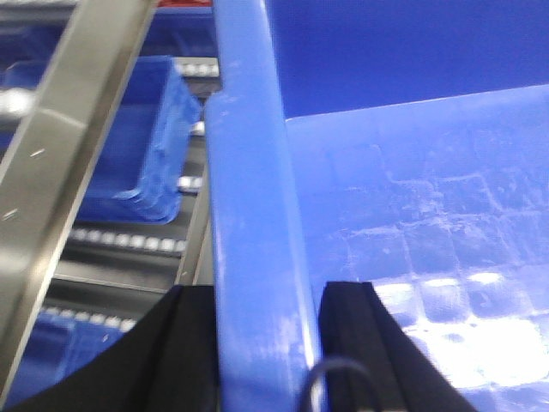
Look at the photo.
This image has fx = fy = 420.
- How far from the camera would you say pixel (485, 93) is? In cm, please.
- Its depth is about 30.2 centimetres.
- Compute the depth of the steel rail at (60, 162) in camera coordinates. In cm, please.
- That's 40.1 centimetres.
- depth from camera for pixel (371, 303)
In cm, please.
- It's about 9.2 centimetres away.
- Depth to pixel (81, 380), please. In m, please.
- Around 0.070 metres.
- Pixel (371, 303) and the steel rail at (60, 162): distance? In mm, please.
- They're about 379 millimetres apart.
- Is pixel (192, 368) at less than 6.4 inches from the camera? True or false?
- True.
